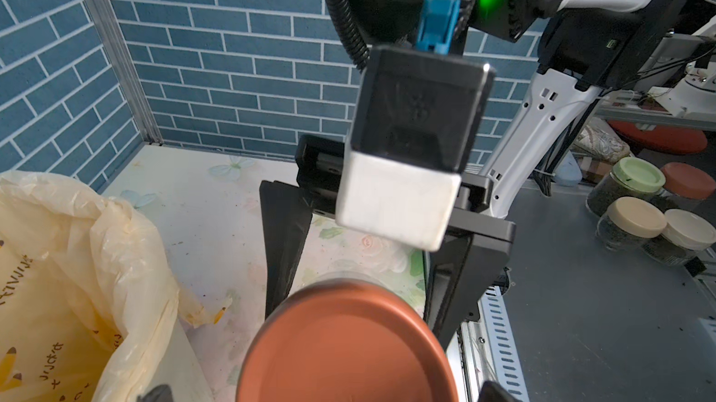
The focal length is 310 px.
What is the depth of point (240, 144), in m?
0.86
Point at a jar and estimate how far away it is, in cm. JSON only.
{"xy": [632, 222], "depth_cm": 58.8}
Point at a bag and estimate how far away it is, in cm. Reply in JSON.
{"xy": [37, 293], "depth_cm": 32.9}
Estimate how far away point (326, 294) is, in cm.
10.1
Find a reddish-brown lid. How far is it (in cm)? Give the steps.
Location: (348, 390)
Edge pixels: (241, 373), (451, 373)
Span in the image = 451 - 241 = 210 px
True span: about 6.9 cm
Distance = focal length * true span / span in the image = 310 * 6.9 / 210 = 10.2 cm
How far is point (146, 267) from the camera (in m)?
0.21
